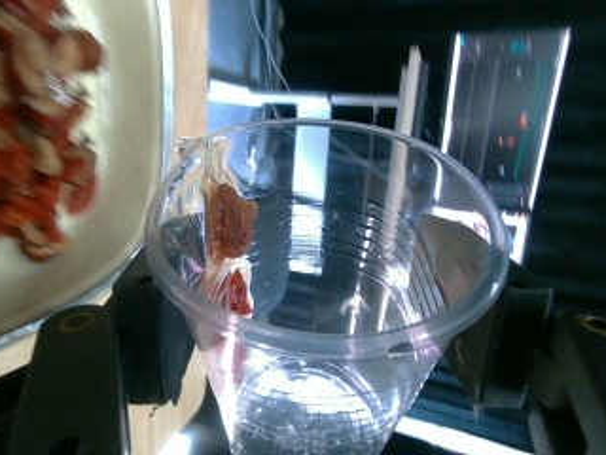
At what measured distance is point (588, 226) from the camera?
173.9 cm

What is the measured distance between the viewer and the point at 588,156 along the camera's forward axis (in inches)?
65.76

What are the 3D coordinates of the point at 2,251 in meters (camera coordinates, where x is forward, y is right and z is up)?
(0.128, -0.099, -0.008)

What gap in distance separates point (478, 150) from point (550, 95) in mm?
292

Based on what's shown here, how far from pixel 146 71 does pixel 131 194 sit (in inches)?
2.00

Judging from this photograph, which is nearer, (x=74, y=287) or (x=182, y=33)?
(x=74, y=287)

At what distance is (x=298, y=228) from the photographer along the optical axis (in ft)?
0.480

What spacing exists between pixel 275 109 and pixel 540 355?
2.042 meters

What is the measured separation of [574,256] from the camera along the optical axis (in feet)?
5.874

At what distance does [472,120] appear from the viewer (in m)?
1.650

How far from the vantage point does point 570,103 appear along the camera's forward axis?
164.7 cm

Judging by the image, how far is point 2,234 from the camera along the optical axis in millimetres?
126

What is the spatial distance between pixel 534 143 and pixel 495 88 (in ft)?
0.832

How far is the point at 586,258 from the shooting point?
1778 mm

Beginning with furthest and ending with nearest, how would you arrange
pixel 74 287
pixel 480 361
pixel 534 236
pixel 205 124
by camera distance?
pixel 534 236 > pixel 205 124 > pixel 74 287 > pixel 480 361

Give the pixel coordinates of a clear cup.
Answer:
(326, 285)

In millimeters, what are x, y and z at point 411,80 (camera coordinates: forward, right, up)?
(1325, 339, 463)

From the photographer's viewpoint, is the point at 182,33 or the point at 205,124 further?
the point at 205,124
